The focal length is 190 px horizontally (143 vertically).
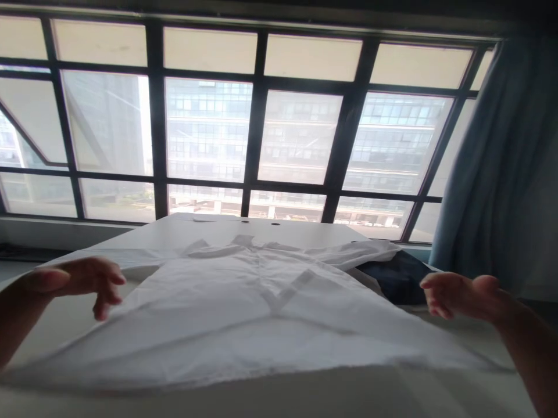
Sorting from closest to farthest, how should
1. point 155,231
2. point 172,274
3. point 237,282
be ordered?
1. point 237,282
2. point 172,274
3. point 155,231

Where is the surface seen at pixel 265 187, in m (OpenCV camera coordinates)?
(-0.128, -0.264, 1.677)

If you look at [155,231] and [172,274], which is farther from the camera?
[155,231]

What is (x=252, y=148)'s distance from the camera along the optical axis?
1.601 metres

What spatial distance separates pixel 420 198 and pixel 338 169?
1.043 metres

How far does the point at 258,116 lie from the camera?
155.8 cm

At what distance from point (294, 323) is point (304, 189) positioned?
1.593 metres

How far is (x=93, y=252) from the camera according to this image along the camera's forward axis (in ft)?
1.879

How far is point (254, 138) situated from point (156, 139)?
86.7 cm

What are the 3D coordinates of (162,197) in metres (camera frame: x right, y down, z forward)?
(-1.178, -0.155, 1.757)

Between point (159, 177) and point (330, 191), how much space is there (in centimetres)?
162.1

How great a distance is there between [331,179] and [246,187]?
783 mm

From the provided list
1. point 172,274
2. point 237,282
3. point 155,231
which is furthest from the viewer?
point 155,231

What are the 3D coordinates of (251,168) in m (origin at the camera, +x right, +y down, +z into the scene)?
(-0.249, -0.478, 1.616)

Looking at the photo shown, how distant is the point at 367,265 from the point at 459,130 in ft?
7.436

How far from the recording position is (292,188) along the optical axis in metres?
1.706

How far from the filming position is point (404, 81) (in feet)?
5.888

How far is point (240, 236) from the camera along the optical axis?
767 millimetres

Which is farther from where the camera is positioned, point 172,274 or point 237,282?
point 172,274

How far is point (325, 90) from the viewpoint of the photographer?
1.631 metres

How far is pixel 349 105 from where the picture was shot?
1.716m

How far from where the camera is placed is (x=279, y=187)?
1695mm
